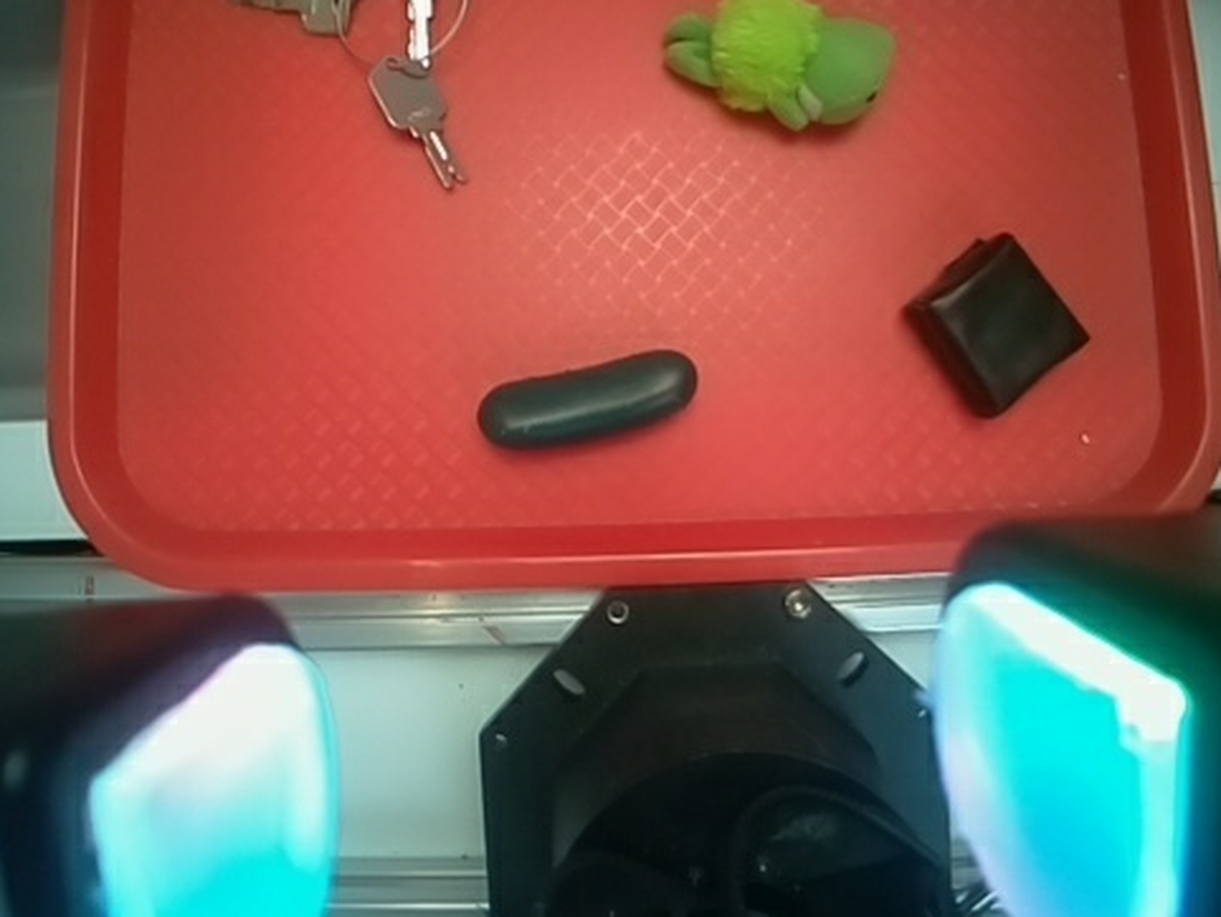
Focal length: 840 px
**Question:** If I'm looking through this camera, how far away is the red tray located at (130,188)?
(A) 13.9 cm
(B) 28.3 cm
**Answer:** B

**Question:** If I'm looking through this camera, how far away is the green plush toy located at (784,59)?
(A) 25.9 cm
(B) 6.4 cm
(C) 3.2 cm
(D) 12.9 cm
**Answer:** A

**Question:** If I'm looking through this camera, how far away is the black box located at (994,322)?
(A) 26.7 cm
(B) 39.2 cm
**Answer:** A

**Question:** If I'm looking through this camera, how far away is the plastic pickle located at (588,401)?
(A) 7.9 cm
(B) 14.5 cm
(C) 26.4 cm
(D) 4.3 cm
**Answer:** C

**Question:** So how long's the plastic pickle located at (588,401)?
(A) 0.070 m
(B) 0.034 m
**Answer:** A

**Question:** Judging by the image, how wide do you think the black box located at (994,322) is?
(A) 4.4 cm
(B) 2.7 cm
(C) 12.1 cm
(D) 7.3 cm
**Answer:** A

